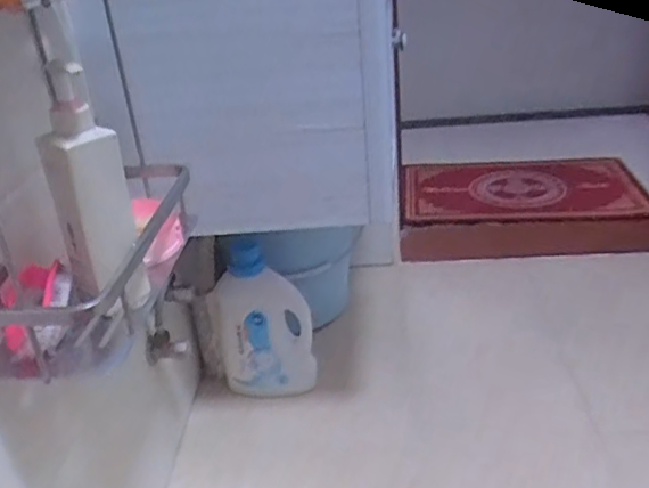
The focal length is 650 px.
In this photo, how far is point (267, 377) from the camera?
122.1 centimetres

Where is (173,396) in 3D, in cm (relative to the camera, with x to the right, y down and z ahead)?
(-25.6, 25.8, 109.8)

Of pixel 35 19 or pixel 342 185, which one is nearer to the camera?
pixel 35 19

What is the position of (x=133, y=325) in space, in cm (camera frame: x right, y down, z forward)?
(-18.5, 7.9, 62.9)

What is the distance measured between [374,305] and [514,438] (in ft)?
1.56

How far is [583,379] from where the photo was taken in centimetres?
116.8

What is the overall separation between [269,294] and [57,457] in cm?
49.4

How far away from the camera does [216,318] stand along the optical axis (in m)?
1.22

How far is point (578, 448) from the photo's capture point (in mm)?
1076

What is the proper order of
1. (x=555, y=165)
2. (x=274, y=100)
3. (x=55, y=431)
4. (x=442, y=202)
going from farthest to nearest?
(x=555, y=165) → (x=442, y=202) → (x=274, y=100) → (x=55, y=431)

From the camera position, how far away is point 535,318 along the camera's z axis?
1273 mm

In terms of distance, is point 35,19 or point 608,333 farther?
point 608,333

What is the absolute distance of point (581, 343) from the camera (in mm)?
1226

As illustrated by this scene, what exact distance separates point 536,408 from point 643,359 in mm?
272

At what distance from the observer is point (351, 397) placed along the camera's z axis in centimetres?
118.0

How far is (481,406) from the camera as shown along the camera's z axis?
1115 mm

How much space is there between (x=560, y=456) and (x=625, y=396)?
0.588ft

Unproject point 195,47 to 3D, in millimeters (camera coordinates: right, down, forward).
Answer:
(-191, -290, 955)

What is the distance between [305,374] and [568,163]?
55.44 inches

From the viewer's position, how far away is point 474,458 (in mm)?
1065

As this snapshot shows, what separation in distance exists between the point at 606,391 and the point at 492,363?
0.656 ft

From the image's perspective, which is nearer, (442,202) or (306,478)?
(306,478)

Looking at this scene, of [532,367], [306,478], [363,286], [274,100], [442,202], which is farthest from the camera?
[442,202]
